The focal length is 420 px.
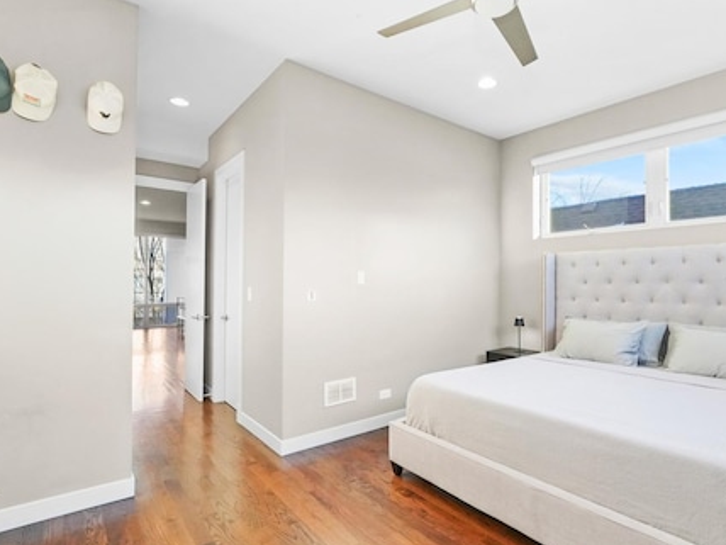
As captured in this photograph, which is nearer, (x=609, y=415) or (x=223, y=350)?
(x=609, y=415)

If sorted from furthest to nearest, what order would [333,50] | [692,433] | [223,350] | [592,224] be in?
1. [223,350]
2. [592,224]
3. [333,50]
4. [692,433]

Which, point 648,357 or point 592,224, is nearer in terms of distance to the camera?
point 648,357

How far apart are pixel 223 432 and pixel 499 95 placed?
3664 millimetres

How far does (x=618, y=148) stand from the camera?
3417mm

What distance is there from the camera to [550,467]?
1.77m

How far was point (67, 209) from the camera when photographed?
2480mm

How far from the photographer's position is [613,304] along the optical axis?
330 cm

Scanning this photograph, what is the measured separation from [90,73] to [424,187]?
8.12 ft

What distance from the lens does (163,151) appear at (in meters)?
5.35

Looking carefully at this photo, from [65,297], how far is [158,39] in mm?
1801

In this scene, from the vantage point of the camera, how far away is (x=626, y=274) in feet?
10.6

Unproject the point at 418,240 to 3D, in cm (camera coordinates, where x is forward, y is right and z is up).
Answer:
(384, 54, 30)

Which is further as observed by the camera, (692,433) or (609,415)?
(609,415)

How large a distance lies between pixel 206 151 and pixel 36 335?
11.2 ft

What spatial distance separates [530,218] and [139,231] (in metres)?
6.29

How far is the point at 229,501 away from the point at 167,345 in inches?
271

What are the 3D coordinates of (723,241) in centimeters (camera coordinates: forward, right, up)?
(278, 271, 23)

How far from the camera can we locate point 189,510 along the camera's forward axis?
243 cm

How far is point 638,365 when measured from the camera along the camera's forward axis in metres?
2.81

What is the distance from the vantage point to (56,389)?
245 centimetres

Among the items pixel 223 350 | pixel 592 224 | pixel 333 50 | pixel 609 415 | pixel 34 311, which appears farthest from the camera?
pixel 223 350

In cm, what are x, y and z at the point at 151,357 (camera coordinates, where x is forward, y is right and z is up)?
(744, -334, -139)
